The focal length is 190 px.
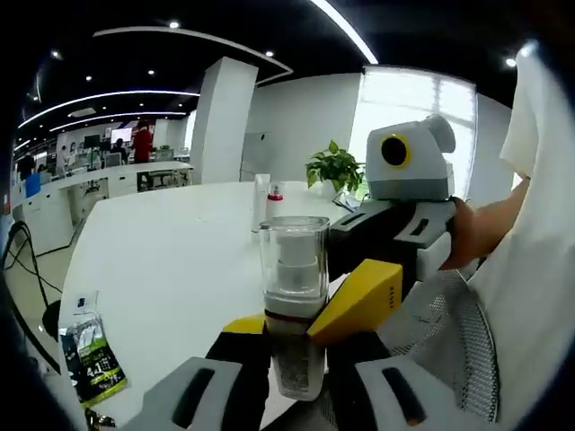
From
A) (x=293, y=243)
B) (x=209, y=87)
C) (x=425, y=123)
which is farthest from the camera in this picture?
(x=209, y=87)

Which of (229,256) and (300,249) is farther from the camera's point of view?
(229,256)

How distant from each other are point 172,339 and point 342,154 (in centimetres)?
121.0

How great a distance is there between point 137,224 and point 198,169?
100.14 inches

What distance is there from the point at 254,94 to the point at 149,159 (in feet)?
9.036

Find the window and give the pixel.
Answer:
[409,108]

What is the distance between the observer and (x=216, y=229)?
55.0 centimetres

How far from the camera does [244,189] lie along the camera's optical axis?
1111 mm

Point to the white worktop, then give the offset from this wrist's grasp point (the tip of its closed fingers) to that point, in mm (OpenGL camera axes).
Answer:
[171, 260], offset (-281, -27, -235)

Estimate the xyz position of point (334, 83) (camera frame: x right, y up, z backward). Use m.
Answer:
(0.607, 2.244, -2.318)

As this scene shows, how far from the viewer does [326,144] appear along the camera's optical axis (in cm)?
264.9

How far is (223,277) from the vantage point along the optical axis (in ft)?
1.155

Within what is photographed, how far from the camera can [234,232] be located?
0.556m

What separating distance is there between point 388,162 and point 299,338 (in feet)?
0.466

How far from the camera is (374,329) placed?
7.3 cm

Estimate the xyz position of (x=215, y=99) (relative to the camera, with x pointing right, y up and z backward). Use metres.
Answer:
(-1.199, 1.893, -2.161)

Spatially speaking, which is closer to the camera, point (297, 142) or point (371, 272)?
point (371, 272)

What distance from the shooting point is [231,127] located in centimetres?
258.8

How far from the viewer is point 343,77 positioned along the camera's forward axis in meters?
2.205
